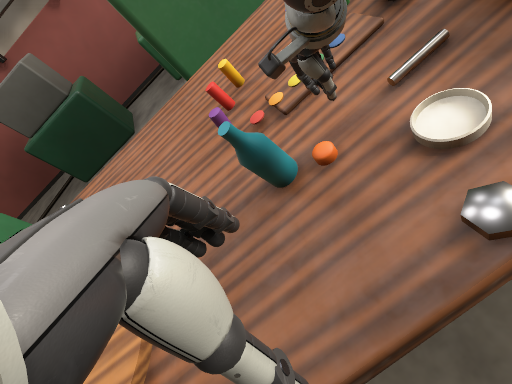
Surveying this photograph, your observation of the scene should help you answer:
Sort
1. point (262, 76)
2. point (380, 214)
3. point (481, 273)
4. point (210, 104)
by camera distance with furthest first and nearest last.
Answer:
point (210, 104) → point (262, 76) → point (380, 214) → point (481, 273)

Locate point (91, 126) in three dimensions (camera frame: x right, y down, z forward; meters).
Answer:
(-2.167, -0.863, 3.652)

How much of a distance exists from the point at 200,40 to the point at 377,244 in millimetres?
1491

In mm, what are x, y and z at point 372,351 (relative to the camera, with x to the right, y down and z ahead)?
(142, 194, 337)

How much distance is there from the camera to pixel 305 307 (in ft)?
1.351

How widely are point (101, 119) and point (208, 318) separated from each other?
422.0 centimetres

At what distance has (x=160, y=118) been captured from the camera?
1.165 metres

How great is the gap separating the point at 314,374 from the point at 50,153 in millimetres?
4376

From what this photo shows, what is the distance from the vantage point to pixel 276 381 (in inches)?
3.77

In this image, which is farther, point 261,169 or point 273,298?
point 261,169

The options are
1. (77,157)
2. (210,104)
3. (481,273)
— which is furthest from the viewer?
(77,157)

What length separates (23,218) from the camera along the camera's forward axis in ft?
17.548

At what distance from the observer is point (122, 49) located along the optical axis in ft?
14.604

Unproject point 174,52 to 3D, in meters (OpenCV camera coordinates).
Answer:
(-0.435, -0.745, 1.481)

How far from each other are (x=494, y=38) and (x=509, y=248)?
1.164 feet

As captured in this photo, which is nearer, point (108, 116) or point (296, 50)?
point (296, 50)

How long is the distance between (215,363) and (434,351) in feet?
3.878

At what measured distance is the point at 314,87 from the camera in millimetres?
437

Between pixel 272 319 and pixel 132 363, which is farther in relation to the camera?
pixel 132 363

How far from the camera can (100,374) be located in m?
0.560

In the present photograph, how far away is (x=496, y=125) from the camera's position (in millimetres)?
381

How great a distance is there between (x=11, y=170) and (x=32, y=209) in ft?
2.718

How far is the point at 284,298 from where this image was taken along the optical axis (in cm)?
43.8
